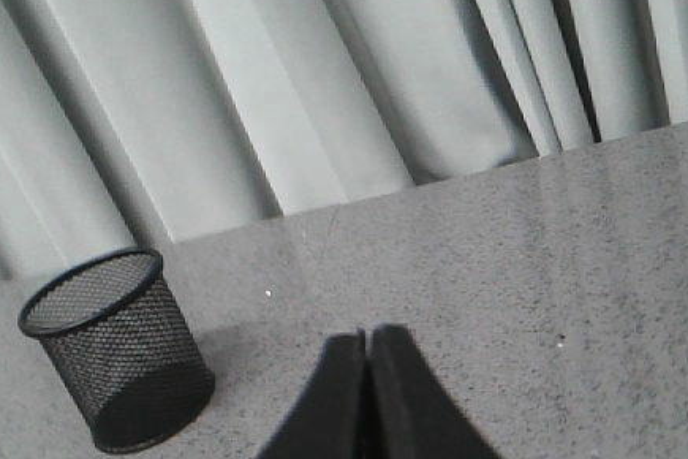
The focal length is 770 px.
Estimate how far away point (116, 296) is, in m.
0.511
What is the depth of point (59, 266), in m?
0.792
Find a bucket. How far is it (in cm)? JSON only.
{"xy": [116, 350], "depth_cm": 44.7}
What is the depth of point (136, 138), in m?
0.702
